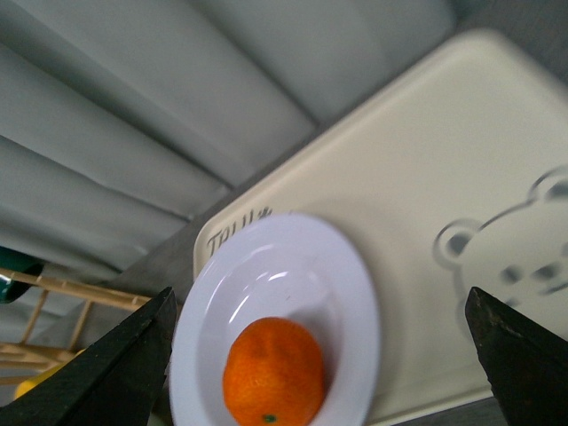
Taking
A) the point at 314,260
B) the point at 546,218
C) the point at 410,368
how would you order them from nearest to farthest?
the point at 546,218
the point at 410,368
the point at 314,260

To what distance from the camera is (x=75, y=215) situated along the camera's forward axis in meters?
0.44

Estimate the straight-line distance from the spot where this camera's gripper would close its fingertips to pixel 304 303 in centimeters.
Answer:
21.6

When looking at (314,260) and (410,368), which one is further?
(314,260)

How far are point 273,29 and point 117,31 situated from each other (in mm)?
129

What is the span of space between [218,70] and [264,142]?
10.2cm

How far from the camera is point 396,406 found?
0.737 feet

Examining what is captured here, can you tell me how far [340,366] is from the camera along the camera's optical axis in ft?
0.78

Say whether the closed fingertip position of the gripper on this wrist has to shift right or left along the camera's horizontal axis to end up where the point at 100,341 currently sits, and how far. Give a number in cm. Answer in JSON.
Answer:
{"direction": "left", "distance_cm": 4.8}

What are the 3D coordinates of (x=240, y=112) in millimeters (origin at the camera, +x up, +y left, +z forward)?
(109, 45, 368)

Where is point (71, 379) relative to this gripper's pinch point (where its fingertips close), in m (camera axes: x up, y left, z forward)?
(-0.008, 0.048, -0.035)

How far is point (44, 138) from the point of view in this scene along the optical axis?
1.103ft

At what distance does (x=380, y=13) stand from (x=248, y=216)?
0.799ft

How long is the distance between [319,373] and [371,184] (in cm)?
16.2

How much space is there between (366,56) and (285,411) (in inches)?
12.36

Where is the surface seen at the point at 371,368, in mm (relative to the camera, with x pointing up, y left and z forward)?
(-94, -54, 219)

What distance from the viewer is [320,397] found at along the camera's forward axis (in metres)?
0.23

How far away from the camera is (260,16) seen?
0.30m

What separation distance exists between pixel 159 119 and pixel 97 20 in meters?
0.12

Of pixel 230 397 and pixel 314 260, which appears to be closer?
pixel 230 397

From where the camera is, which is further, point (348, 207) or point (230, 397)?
point (348, 207)

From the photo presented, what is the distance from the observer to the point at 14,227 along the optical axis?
45.9cm

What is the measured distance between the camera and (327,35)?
0.32 meters

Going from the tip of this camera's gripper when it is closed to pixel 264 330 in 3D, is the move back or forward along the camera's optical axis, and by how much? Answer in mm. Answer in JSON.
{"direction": "forward", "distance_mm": 142}

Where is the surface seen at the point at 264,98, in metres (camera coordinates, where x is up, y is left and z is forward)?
(0.122, 0.020, 0.361)

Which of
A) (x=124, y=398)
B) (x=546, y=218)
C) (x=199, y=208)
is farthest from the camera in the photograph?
(x=199, y=208)

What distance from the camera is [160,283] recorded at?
0.49m
